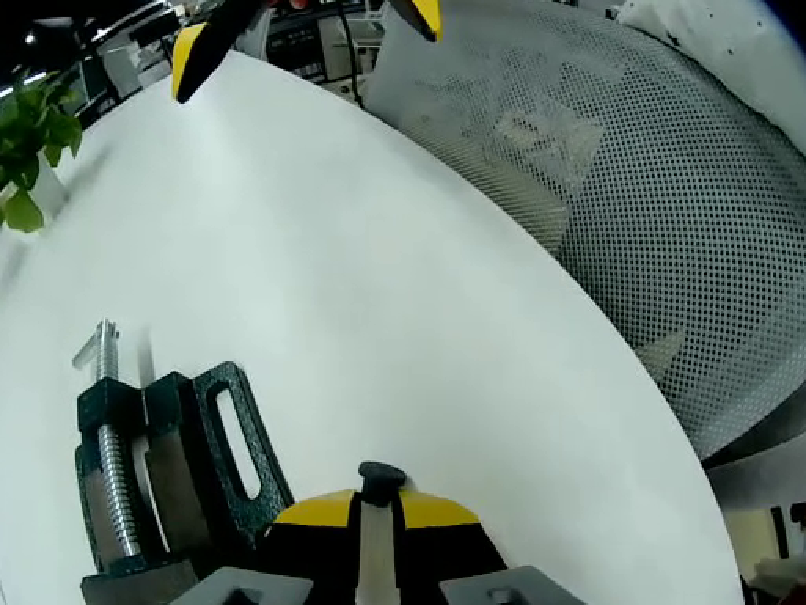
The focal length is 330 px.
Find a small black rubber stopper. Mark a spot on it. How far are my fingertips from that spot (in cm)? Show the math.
Where the fingertips would meet: at (379, 505), depth ~ 11.6 cm
Small black rubber stopper: at (384, 480), depth ~ 12.2 cm
Ahead = object depth - fingertip depth = 12.2 - 11.6 = 0.6 cm
Right of the fingertips ~ 0.2 cm
Down from the fingertips ~ -0.8 cm
Total distance = sqrt(ahead**2 + right**2 + down**2) = sqrt(0.6**2 + 0.2**2 + (-0.8)**2) = 1.0 cm
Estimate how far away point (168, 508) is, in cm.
10.6
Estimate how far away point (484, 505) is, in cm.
11.9
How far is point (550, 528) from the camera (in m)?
0.109
